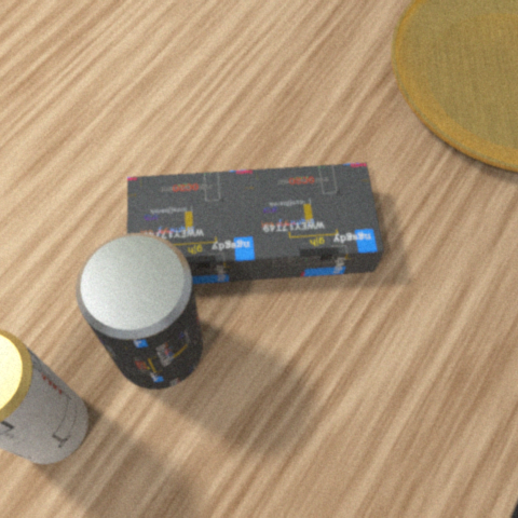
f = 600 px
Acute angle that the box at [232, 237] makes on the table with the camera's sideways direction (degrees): 5
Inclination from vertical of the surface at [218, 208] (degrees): 90
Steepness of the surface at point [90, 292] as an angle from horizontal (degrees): 0
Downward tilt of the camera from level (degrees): 64
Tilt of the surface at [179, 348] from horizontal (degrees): 90
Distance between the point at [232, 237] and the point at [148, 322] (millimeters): 135
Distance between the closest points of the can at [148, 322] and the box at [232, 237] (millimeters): 16
